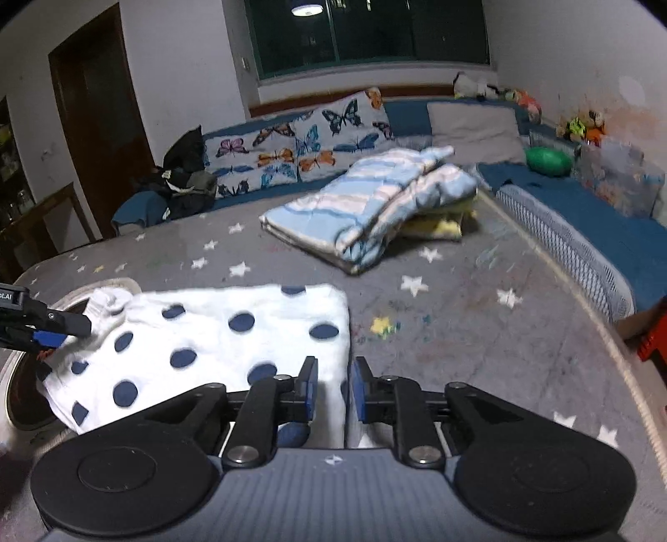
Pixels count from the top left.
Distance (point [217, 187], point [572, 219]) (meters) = 1.74
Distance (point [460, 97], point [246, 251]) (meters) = 1.92
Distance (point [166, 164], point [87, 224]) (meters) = 1.20
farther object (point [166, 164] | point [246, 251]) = point [166, 164]
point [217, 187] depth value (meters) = 1.61
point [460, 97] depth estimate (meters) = 1.58
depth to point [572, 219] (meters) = 0.86
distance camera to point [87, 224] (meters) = 2.07
